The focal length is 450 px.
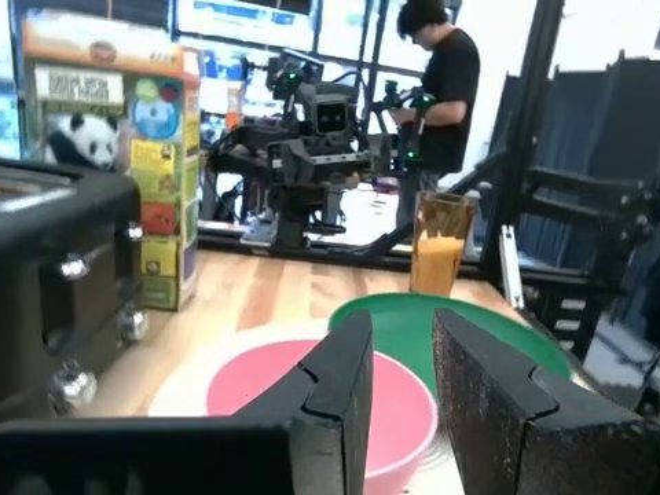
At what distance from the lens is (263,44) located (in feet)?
11.921

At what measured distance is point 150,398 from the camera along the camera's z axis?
1.265 ft

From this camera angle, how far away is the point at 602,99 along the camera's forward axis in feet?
10.217

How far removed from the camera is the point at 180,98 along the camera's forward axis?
0.475 meters

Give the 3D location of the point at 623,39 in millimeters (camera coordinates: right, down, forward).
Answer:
(2158, -1534, 3113)

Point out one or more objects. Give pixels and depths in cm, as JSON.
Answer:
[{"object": "table", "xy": [248, 296], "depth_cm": 61.1}]

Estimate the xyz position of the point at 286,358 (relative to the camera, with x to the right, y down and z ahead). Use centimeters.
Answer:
(-3.3, 8.7, 35.1)

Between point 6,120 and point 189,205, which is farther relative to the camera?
point 6,120

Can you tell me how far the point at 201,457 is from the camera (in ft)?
0.120

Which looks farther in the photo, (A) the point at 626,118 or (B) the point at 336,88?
(A) the point at 626,118

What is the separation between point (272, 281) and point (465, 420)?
604 millimetres

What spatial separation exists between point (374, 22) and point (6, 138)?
3007 millimetres

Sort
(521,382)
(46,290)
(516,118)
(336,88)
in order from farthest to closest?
(516,118)
(336,88)
(46,290)
(521,382)

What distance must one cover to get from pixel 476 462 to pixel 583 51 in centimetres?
416.5

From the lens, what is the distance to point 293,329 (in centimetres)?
53.1

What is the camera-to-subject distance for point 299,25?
353.3 centimetres

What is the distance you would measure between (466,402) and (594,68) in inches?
157.82

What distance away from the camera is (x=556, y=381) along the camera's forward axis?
66mm
